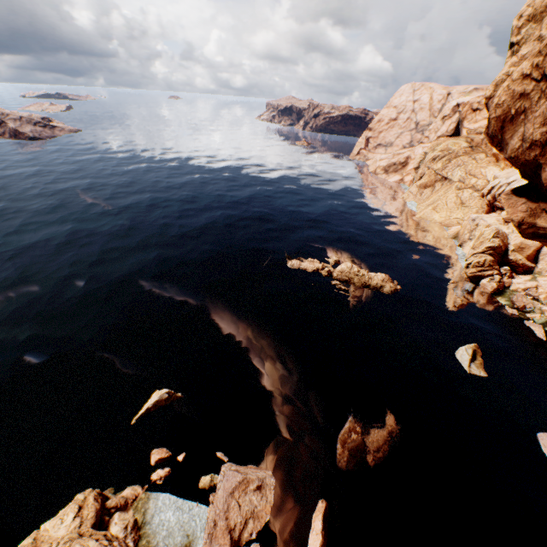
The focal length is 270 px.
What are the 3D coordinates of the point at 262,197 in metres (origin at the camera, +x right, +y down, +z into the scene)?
(-2.77, -19.81, 70.81)

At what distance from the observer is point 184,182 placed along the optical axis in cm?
7612

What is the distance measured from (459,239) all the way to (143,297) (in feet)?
196

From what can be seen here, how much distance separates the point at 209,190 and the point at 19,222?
39.5m

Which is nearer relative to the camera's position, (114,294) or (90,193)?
(114,294)

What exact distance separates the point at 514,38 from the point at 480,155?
60322 mm

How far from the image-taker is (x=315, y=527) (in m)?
18.6

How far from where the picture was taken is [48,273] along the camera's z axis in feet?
130

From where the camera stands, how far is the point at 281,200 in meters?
69.8

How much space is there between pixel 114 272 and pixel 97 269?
288 cm

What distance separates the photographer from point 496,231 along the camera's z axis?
137 ft

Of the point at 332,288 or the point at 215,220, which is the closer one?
the point at 332,288

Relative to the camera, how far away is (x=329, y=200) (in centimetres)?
7206

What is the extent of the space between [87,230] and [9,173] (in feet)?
150

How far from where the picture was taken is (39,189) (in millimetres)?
65312

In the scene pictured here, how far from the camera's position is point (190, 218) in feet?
189

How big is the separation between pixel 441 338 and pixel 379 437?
16.7 metres

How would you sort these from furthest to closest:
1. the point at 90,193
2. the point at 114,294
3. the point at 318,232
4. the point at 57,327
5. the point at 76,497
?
the point at 90,193 > the point at 318,232 > the point at 114,294 > the point at 57,327 > the point at 76,497

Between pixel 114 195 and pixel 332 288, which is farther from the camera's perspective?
pixel 114 195

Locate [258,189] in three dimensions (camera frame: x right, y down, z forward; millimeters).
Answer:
(-4132, -23259, 75562)

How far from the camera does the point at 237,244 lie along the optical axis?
49.8 metres

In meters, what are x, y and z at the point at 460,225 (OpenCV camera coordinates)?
(41.54, -10.74, 60.84)

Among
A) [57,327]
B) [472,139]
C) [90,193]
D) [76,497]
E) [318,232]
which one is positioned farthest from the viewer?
[472,139]
